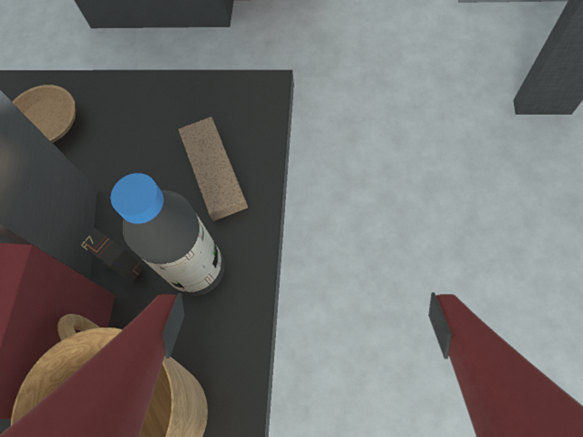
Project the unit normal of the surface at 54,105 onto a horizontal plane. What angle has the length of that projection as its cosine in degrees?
roughly 90°
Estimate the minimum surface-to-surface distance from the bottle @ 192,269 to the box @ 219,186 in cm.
roughly 2 centimetres
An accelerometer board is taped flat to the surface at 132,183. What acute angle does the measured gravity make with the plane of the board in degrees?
roughly 90°
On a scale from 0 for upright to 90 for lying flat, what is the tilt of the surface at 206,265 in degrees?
roughly 0°
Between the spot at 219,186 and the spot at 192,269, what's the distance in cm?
roughly 11 centimetres
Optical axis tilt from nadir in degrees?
roughly 24°
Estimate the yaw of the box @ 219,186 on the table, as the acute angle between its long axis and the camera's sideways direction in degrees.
roughly 68°
